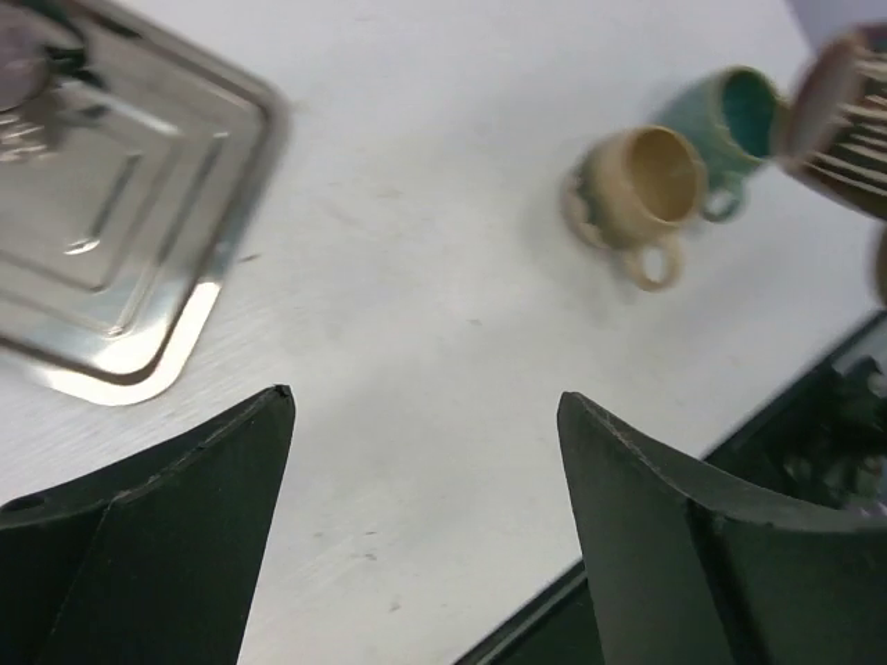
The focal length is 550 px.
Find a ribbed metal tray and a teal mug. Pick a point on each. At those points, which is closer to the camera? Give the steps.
Ribbed metal tray: at (121, 222), depth ≈ 37.2 cm
Teal mug: at (722, 130), depth ≈ 46.9 cm
Depths: 37.2 < 46.9
Closer: ribbed metal tray
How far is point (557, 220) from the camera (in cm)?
49.6
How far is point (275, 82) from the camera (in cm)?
42.2
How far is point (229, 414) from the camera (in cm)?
12.1
